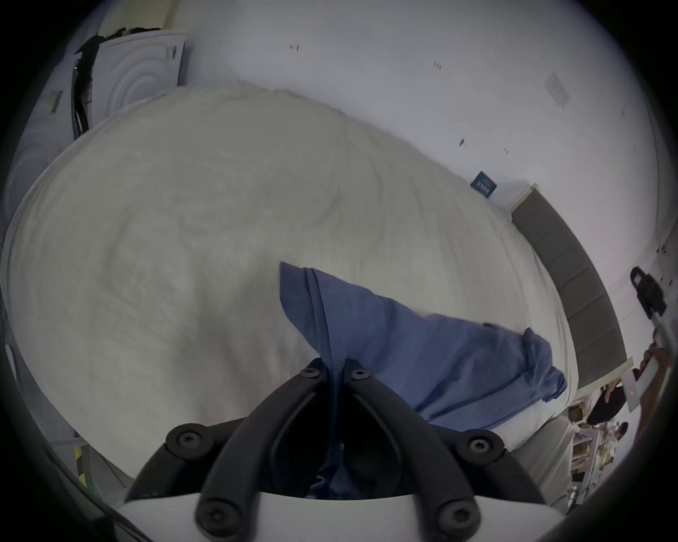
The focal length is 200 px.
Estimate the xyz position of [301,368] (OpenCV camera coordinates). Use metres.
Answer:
(-0.031, 0.078, 0.149)

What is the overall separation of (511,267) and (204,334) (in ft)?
2.409

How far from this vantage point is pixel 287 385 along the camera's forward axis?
0.077 meters

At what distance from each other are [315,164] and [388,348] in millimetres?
310

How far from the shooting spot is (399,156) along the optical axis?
56.8cm

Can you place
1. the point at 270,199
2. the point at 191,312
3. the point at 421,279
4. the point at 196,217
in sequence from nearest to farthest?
the point at 191,312, the point at 196,217, the point at 270,199, the point at 421,279

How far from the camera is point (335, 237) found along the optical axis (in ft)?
0.788

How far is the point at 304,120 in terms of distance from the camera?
452mm

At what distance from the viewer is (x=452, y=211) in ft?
1.547

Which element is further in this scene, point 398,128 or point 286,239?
point 398,128

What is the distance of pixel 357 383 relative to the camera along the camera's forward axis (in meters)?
0.078

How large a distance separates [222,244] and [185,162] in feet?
0.591

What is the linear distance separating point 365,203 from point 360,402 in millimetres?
289

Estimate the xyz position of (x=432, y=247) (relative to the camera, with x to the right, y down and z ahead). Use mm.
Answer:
(161, -43, 321)

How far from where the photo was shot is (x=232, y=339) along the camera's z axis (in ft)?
0.457

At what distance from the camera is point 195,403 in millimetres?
101

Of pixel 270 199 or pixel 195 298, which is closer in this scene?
pixel 195 298

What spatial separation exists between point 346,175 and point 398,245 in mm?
160

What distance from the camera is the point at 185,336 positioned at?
0.405 feet

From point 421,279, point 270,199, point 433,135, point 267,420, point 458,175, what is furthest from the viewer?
point 458,175

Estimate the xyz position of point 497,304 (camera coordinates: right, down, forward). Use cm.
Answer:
(32.7, 6.8, 33.1)

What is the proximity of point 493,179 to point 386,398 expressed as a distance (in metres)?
1.436

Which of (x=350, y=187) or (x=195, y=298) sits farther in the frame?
(x=350, y=187)
